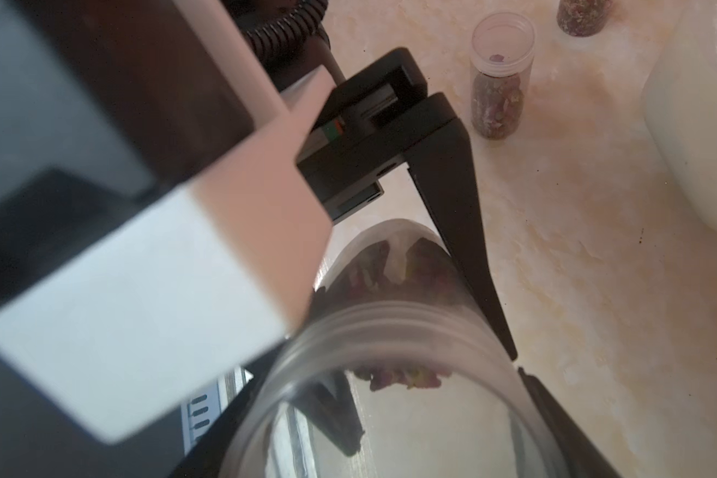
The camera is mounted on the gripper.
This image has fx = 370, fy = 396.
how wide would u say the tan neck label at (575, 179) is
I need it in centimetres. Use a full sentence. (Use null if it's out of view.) null
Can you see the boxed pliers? no
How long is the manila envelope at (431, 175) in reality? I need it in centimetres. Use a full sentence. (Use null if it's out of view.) null
Give your best guess for how wide the short jar at (501, 75) is. I need it in centimetres. Use a full sentence. (Use null if it's out of view.) Width-wise, the short jar at (501, 75) comes in at 4.9 centimetres.
